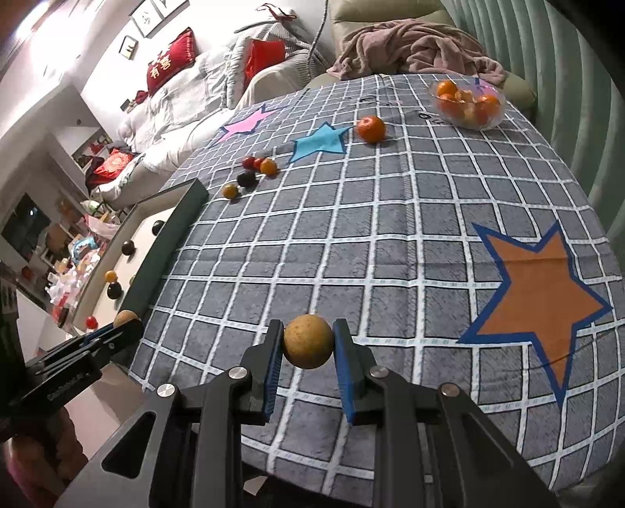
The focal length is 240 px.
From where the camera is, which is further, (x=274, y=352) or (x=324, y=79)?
(x=324, y=79)

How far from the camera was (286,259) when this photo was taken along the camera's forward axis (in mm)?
211

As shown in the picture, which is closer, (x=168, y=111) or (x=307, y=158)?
(x=307, y=158)

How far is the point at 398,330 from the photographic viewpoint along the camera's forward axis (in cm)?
14.3

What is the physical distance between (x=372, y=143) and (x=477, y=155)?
0.447 ft

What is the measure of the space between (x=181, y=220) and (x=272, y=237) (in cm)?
16.4

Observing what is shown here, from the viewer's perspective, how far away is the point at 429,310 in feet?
0.464

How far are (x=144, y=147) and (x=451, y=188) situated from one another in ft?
9.132

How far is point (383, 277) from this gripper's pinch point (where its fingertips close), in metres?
0.073

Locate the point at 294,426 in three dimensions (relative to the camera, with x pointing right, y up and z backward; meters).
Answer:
(-0.008, -0.102, -0.129)

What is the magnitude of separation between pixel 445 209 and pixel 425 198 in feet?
0.076

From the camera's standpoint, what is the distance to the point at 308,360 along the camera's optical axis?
10.2 centimetres

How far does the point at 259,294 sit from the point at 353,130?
10.23 inches

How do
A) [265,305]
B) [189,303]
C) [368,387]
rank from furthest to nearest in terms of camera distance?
[189,303] → [265,305] → [368,387]

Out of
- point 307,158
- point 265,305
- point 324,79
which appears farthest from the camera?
point 324,79

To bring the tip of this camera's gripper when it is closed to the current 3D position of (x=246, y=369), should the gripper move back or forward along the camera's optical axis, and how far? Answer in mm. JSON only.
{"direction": "back", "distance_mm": 53}

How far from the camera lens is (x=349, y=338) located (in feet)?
0.324

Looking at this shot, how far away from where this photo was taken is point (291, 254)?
21.2 centimetres

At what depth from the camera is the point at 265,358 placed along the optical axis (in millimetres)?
86

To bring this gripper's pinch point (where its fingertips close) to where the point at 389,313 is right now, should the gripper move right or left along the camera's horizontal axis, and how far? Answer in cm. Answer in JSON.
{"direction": "right", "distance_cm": 5.4}

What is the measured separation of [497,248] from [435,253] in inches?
2.19

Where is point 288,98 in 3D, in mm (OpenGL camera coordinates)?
(-51, 473, -554)

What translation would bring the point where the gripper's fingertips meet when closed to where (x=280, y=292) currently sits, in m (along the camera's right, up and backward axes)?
(-0.022, 0.016, -0.064)

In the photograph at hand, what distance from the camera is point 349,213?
0.712 feet

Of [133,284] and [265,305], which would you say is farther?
[133,284]

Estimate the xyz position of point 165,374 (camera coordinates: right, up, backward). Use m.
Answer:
(-0.133, -0.101, -0.183)

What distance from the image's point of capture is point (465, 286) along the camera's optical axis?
5.52 inches
